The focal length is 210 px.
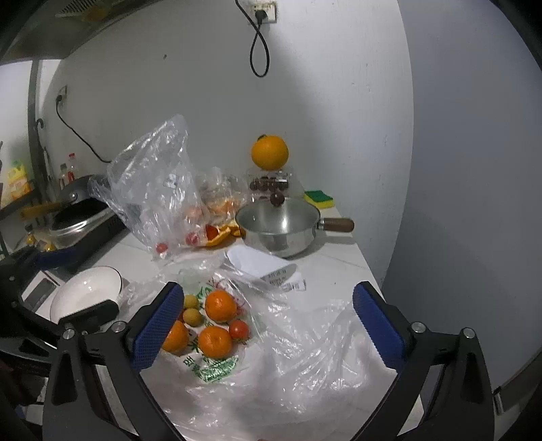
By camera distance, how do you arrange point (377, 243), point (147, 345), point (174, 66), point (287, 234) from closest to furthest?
point (147, 345), point (287, 234), point (174, 66), point (377, 243)

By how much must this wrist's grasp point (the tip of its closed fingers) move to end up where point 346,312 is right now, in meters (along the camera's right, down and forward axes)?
(0.090, 0.068, 0.084)

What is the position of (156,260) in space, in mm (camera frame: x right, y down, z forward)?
(-233, 81, 386)

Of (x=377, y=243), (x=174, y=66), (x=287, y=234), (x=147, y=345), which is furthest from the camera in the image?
(x=377, y=243)

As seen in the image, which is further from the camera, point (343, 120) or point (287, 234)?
point (343, 120)

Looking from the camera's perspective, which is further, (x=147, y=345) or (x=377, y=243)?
(x=377, y=243)

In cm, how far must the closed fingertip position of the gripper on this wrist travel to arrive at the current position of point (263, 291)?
13.9

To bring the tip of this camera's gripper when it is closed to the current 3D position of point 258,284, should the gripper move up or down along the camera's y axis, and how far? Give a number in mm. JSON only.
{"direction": "down", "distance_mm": 43}

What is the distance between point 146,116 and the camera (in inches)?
22.43

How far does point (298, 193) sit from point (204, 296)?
0.437 m

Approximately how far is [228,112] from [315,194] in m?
0.366

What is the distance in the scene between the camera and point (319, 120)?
55.7 centimetres

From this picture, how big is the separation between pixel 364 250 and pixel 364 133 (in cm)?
42.8

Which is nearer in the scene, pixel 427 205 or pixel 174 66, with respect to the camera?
pixel 427 205

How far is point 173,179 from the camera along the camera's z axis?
1.299 feet

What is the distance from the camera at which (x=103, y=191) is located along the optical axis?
1.457ft

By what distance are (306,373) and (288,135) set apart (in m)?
0.586

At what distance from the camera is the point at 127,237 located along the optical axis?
18.88 inches

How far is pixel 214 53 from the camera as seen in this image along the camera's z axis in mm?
475

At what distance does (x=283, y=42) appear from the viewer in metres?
0.452

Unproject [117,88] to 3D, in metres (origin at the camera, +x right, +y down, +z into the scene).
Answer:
(-0.569, -0.506, 0.511)

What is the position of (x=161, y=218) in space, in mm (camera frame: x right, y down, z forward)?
(-215, -6, 384)

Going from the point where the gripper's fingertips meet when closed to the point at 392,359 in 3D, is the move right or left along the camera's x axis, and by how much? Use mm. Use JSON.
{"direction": "right", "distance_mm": 50}

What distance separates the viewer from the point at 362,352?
0.590 ft

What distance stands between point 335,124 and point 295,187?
232mm

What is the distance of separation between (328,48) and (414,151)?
430 millimetres

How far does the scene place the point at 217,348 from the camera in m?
0.197
